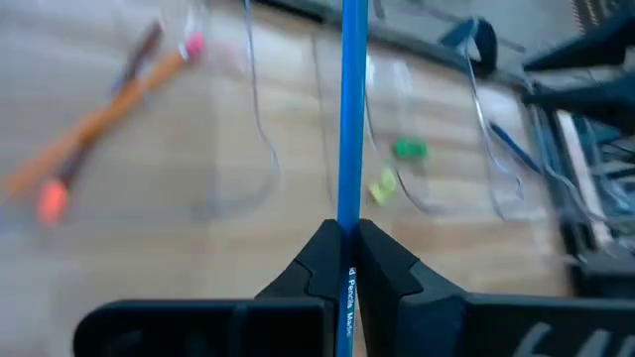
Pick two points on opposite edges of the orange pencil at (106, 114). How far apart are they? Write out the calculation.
Physical size ~ 19.6 cm
Endpoints: (7, 192), (203, 39)
Apparent size = sqrt((203 - 7)**2 + (192 - 39)**2) = 249 px
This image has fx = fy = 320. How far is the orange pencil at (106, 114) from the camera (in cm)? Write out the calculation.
Distance from the camera = focal length * physical size / apparent size = 320 * 19.6 / 249 = 25.2 cm
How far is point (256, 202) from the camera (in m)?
0.292
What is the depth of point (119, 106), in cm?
25.5
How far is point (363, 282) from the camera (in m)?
0.084
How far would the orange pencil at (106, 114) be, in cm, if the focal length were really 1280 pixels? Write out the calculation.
Distance from the camera = focal length * physical size / apparent size = 1280 * 19.6 / 249 = 100.8 cm
